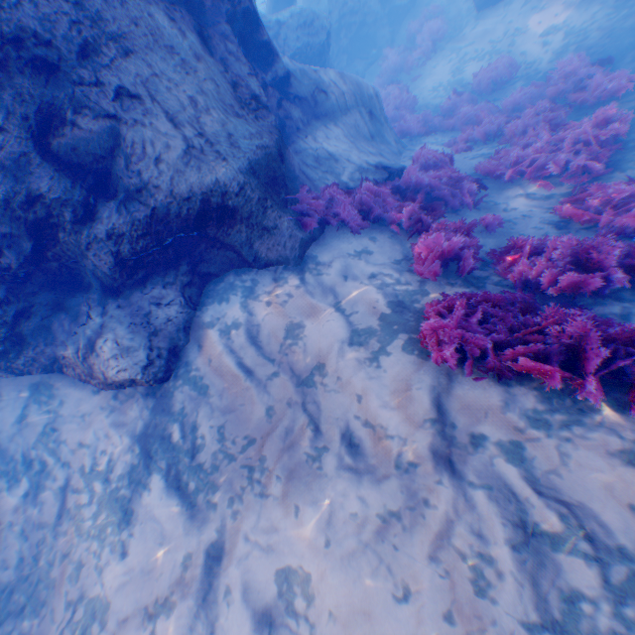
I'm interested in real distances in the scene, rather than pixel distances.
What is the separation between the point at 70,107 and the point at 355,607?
6.42 meters

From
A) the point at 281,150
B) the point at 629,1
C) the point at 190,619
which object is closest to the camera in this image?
the point at 190,619

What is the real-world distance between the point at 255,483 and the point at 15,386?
16.3 feet

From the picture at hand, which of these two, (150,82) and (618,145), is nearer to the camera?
(150,82)

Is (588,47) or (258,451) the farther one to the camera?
(588,47)

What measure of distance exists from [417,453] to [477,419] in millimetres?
704

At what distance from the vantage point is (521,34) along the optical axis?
435 inches

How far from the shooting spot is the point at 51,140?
4.05 metres

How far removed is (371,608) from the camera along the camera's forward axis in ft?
8.72

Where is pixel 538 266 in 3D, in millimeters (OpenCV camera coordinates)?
(2774, -642, 3990)

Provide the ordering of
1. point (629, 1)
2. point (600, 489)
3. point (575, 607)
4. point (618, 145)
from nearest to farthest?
point (575, 607), point (600, 489), point (618, 145), point (629, 1)

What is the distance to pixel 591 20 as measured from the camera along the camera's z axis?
945 cm

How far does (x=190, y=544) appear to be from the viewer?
3.62m

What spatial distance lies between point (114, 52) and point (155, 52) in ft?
1.64

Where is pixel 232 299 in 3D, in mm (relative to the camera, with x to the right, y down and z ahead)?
(-1477, -320, 5527)

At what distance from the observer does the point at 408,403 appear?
357 cm

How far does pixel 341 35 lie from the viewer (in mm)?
14805

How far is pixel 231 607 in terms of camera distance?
121 inches

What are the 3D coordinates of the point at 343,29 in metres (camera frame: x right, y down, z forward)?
(1.22, -13.40, 14.76)

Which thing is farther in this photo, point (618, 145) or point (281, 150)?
point (618, 145)

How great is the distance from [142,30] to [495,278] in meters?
5.90

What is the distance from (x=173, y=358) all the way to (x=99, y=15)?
4639 mm

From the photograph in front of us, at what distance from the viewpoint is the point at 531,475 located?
2.77 metres
